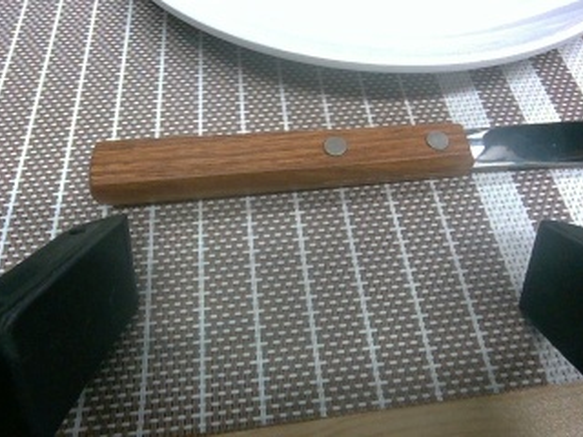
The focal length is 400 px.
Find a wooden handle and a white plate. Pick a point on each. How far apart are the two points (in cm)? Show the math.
Wooden handle: pixel (172, 168), depth ≈ 9.8 cm
White plate: pixel (372, 35), depth ≈ 13.1 cm
Difference in the image plane ≈ 7.4 cm
Depth difference = 13.1 − 9.8 = 3.3 cm
Total distance = √(difference in the image plane² + depth difference²) = √(7.4² + 3.3²) = 8.1 cm
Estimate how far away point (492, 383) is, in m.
0.09
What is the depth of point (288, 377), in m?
0.09
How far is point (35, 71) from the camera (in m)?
0.13
